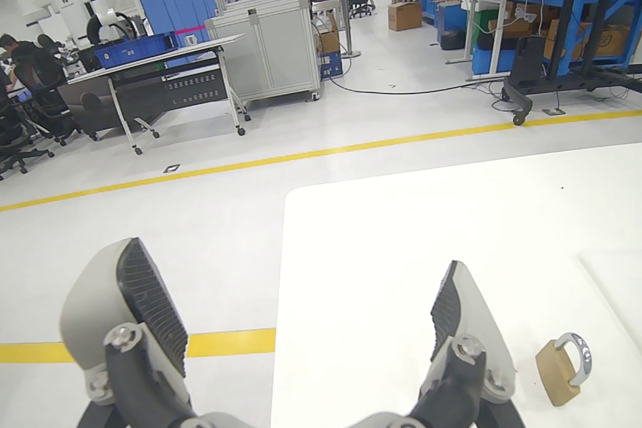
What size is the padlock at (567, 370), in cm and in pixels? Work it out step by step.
Real size ≈ 4.3 cm
Opposite edges: (553, 340), (578, 393)
Apparent size = √((578 - 553)² + (393 - 340)²) = 59 px
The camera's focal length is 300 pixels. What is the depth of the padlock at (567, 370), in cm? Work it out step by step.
Depth = focal length × real size / apparent size = 300 × 4.3 / 59 = 21.9 cm
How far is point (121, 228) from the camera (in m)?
1.795
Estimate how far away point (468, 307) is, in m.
0.098
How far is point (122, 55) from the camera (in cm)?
208.5
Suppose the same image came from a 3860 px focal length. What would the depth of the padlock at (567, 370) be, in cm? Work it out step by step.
Depth = focal length × real size / apparent size = 3860 × 4.3 / 59 = 281.3 cm
